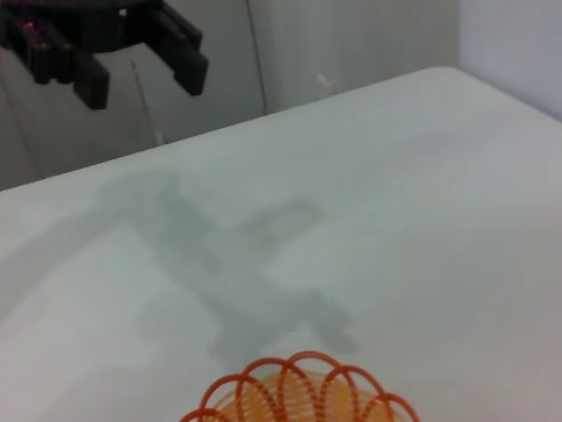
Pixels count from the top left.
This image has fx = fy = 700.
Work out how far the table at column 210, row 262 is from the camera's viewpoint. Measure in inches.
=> The table at column 210, row 262 sits about 23.5 in away.
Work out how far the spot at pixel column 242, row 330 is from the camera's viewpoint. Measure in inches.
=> The spot at pixel column 242, row 330 sits about 20.3 in away.
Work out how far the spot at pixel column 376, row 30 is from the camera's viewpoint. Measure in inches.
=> The spot at pixel column 376, row 30 sits about 55.7 in away.
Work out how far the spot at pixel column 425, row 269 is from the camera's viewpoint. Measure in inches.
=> The spot at pixel column 425, row 269 sits about 21.8 in away.
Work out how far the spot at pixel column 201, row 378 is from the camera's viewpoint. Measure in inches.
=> The spot at pixel column 201, row 378 sits about 18.8 in away.
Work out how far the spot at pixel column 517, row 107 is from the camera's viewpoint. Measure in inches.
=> The spot at pixel column 517, row 107 sits about 30.5 in away.
